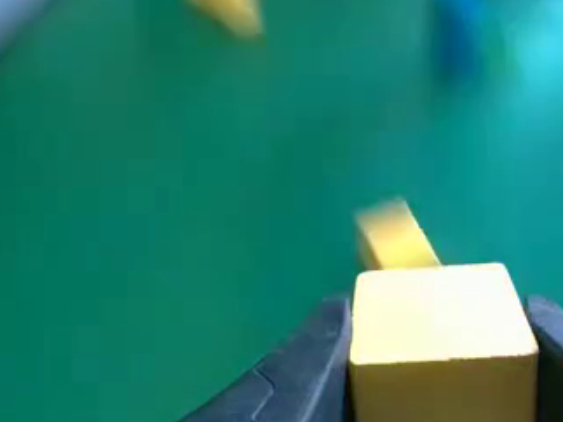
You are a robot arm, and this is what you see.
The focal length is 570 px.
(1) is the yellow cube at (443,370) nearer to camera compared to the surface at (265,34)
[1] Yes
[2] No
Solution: [1] Yes
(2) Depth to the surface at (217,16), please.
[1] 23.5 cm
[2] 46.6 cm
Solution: [2] 46.6 cm
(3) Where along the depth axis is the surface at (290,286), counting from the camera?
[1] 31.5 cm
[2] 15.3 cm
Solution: [1] 31.5 cm
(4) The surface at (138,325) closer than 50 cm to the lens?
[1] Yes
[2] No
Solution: [1] Yes
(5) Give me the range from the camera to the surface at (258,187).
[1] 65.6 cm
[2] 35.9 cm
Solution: [2] 35.9 cm
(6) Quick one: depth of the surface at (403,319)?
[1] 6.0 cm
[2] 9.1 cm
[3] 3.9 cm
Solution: [2] 9.1 cm
